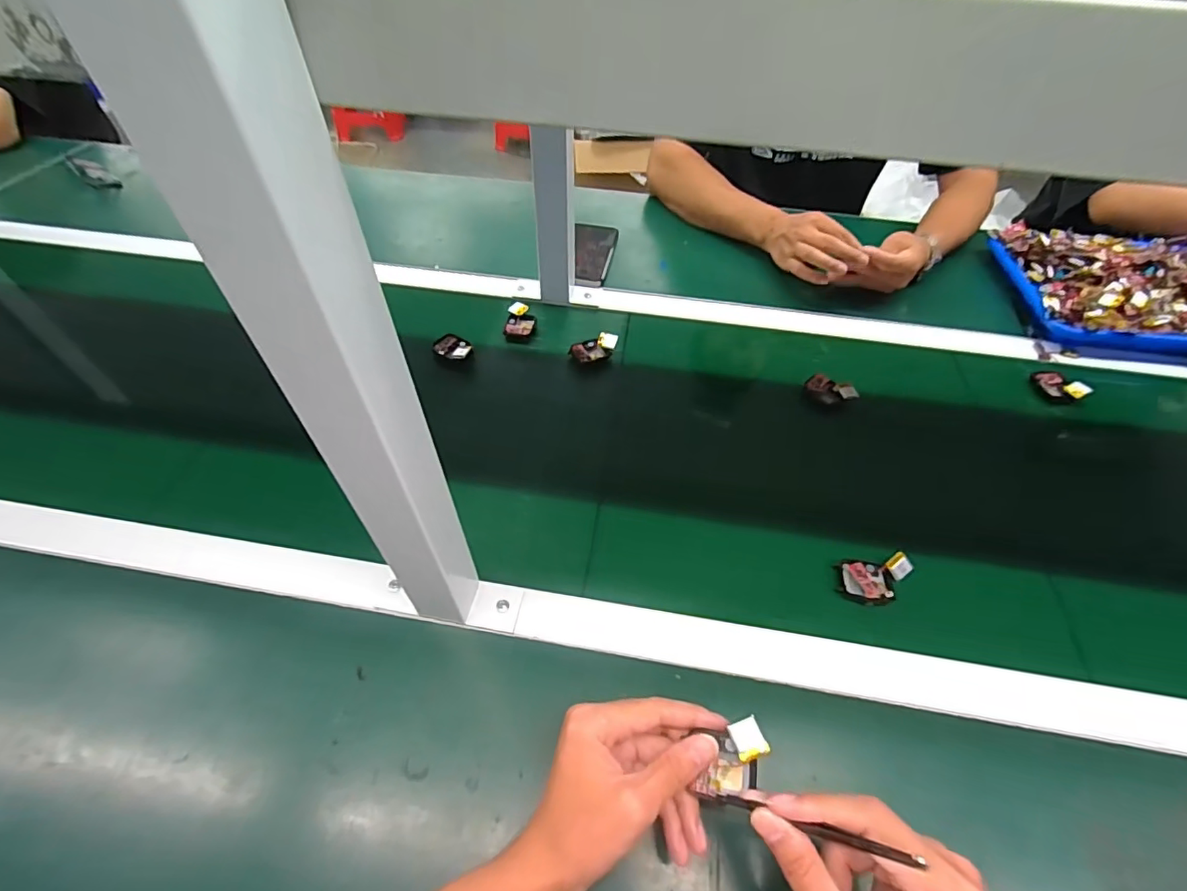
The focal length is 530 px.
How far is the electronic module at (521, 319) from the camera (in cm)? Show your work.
Edges: (519, 301), (519, 342)
Physical span: about 5.2 cm
Span in the image = 342 - 301 = 41 px
Depth = focal length * physical span / span in the image = 530 * 5.2 / 41 = 67.2 cm
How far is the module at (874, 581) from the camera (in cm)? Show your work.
Edges: (839, 580), (914, 568)
Physical span: about 6.6 cm
Span in the image = sqrt((914 - 839)^2 + (580 - 568)^2) = 76 px
Depth = focal length * physical span / span in the image = 530 * 6.6 / 76 = 46.0 cm
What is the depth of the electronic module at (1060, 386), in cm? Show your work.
Edges: (1030, 375), (1087, 397)
Physical span: about 7.2 cm
Span in the image = sqrt((1087 - 1030)^2 + (397 - 375)^2) = 61 px
Depth = focal length * physical span / span in the image = 530 * 7.2 / 61 = 62.6 cm
